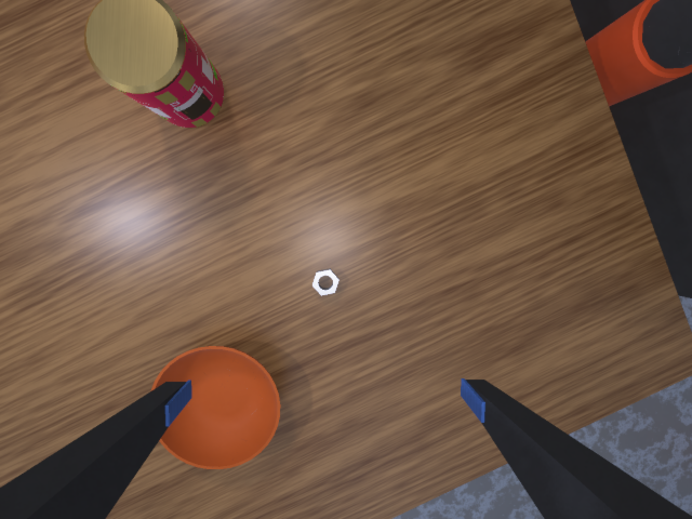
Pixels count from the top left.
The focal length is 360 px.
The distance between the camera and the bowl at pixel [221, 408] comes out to 41.1 centimetres.
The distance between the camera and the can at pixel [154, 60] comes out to 27.1 centimetres.
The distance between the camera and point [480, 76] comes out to 39.0 centimetres.
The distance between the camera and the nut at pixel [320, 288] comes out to 39.3 centimetres.
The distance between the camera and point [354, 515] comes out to 43.7 centimetres.
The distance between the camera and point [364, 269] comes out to 40.6 centimetres.
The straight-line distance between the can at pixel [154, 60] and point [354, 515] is 50.8 centimetres.
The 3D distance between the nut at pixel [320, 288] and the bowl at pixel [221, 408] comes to 17.9 centimetres.
